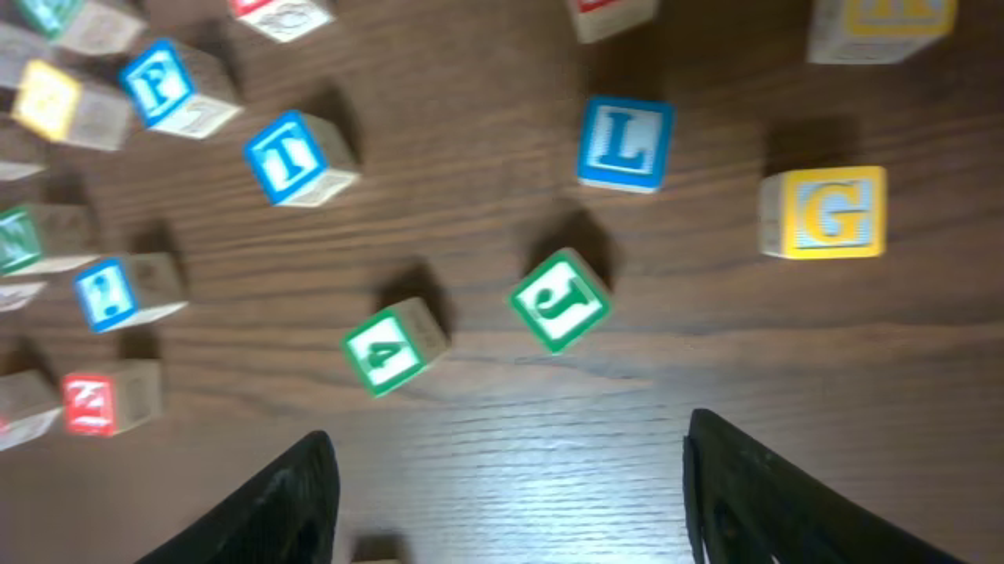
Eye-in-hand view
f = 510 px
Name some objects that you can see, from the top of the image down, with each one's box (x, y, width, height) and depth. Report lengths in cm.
blue letter block: [121, 39, 121, 100]; 22.4 cm
yellow letter block: [13, 60, 120, 90]; 23.9 cm
blue letter block: [577, 97, 98, 96]; 18.3 cm
blue letter block: [245, 111, 114, 96]; 21.3 cm
yellow letter block: [759, 166, 127, 92]; 16.9 cm
green letter block: [0, 204, 100, 72]; 25.1 cm
green letter block: [510, 249, 102, 105]; 19.4 cm
green letter block: [342, 298, 107, 98]; 21.0 cm

